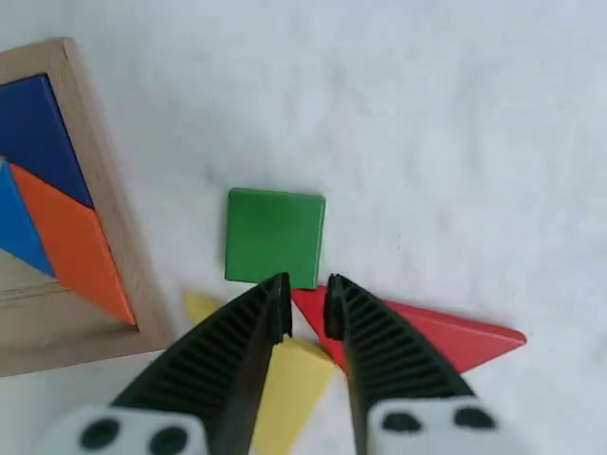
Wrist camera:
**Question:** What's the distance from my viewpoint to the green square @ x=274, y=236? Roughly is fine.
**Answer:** Around 6 inches

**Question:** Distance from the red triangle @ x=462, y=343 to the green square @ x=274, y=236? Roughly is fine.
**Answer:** Around 3 inches

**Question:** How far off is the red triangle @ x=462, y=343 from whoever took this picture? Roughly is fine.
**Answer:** Around 7 inches

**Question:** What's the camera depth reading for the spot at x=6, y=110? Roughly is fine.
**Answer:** Around 6 inches

